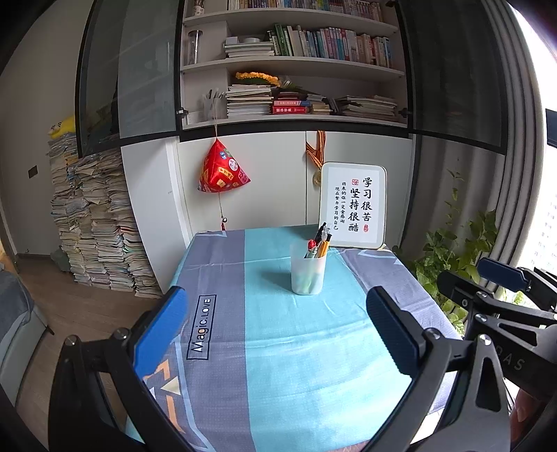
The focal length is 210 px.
**Question:** I want to know how far the printed label seen at column 201, row 327 is from the camera. Reply in plain English.
**Answer:** Somewhere near 0.342 m.

**Question:** farther from camera: the framed calligraphy board seen at column 353, row 205 or the white cupboard seen at column 272, row 181? Reply in plain English.
**Answer:** The white cupboard, it's more distant.

**Question:** How far is pixel column 285, row 101 from me, looking through this camera? Reply in plain English.
**Answer:** 0.725 m, roughly.

**Question:** Which of the cloth seen at column 223, row 264 and the table seen at column 279, row 365 is at the front, depth-wise? Reply in plain English.
**Answer:** The table is closer.

**Question:** The translucent pen cup seen at column 308, row 268 is how far from the camera? Reply in plain English.
**Answer:** The depth is 0.391 m.

**Question:** Please identify which of pixel column 132, row 124 and pixel column 109, row 267 is nearest the camera. Reply in plain English.
**Answer:** Pixel column 132, row 124 is in front.

**Question:** Determine the additional camera distance of pixel column 238, row 358 over pixel column 142, row 337. Reply in plain English.
**Answer:** by 0.226 m

**Question:** Tell me the distance from the viewpoint to pixel column 167, row 266. Reply in plain English.
**Answer:** Depth: 0.917 m.

